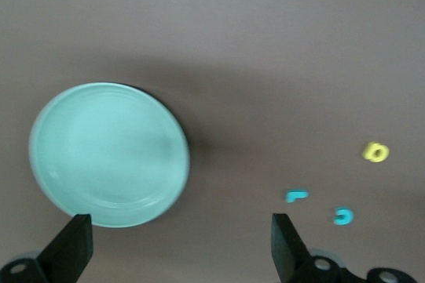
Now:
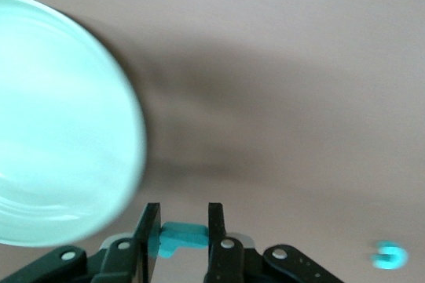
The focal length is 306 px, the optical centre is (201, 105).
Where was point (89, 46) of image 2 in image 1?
[155, 106]
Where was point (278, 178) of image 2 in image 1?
[268, 172]
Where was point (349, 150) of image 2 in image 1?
[308, 151]
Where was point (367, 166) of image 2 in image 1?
[321, 160]
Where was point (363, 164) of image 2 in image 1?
[318, 158]
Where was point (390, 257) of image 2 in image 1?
[343, 216]
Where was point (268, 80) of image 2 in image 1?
[256, 114]
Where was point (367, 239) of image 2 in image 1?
[328, 206]
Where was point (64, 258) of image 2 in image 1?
on the gripper
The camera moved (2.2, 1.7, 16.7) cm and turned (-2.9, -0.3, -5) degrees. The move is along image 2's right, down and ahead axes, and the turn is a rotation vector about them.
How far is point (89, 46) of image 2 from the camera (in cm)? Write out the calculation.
Match in image 1: (155, 106)
Lens distortion: small
Without the rotation = (155, 106) rotated by (2.9, 0.3, 5) degrees = (157, 87)
Disparity in x = 157 − 89 = 68 px
Pixels from centre = 157 − 201 = -44 px
Depth = (focal length × move right − pixels from centre × move ahead) ÷ disparity = (306 × 2.2 − (-44) × 16.7) ÷ 68 = (673.2 − (-734.8)) ÷ 68 = 1408 ÷ 68 = 20.7 cm
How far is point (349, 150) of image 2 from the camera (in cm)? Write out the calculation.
Match in image 1: (308, 151)
Lens distortion: small
Without the rotation = (308, 151) rotated by (2.9, 0.3, 5) degrees = (305, 145)
Disparity in x = 305 − 349 = -44 px
Pixels from centre = 305 − 201 = 104 px
Depth = (focal length × move right − pixels from centre × move ahead) ÷ disparity = (306 × 2.2 − 104 × 16.7) ÷ (-44) = (673.2 − 1736.8) ÷ (-44) = -1063.6 ÷ (-44) = 24.2 cm
